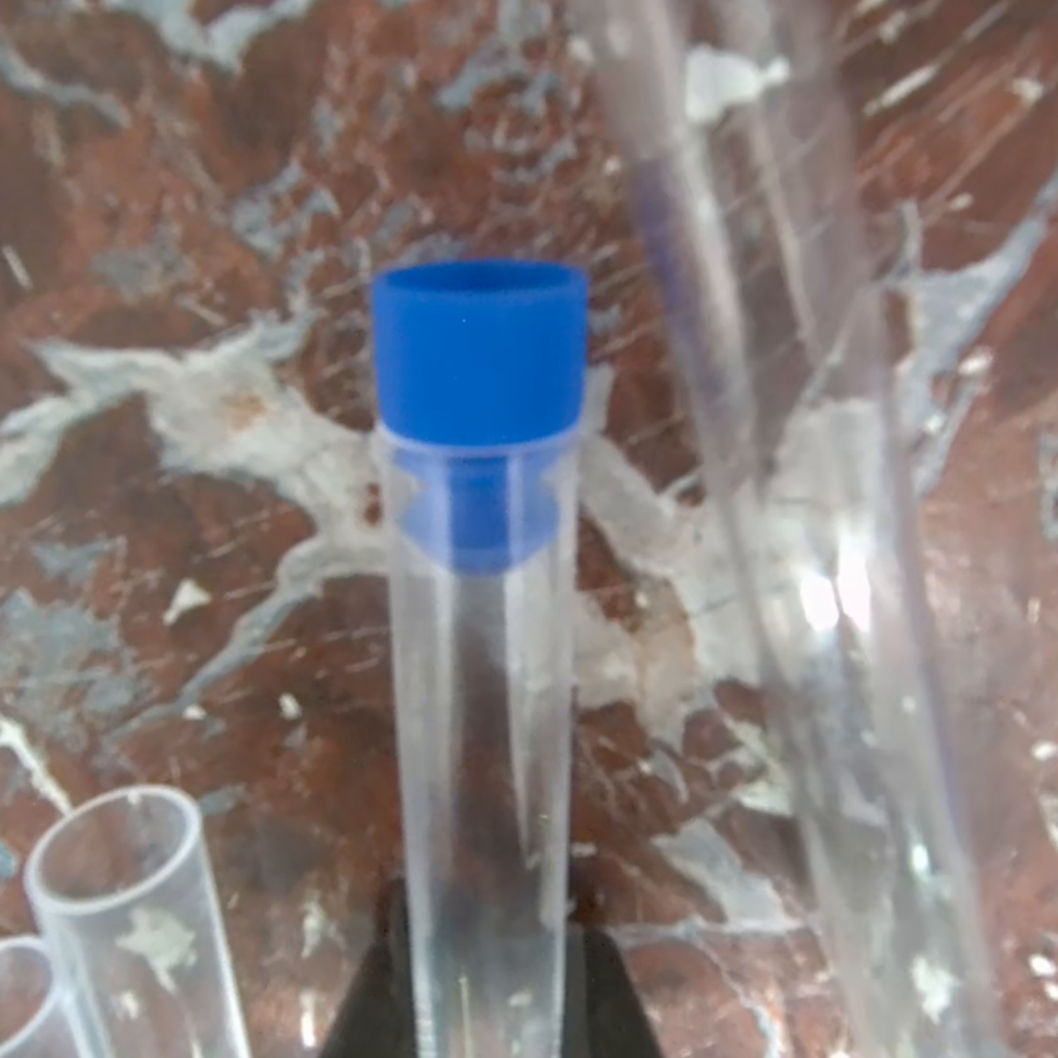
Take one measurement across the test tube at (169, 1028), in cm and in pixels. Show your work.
Real size ≈ 1.7 cm
Edge pixels: (84, 1047), (241, 1014)
Size in pixels = √((241 - 84)² + (1047 - 1014)²) = 160 px
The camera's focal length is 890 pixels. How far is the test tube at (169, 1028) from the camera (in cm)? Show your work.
Depth = focal length · real size / size in pixels = 890 · 1.7 / 160 = 9.5 cm
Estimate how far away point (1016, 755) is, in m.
0.09
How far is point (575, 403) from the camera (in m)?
0.07
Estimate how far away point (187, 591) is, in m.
0.08
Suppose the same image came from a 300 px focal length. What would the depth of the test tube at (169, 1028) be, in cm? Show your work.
Depth = focal length · real size / size in pixels = 300 · 1.7 / 160 = 3.2 cm
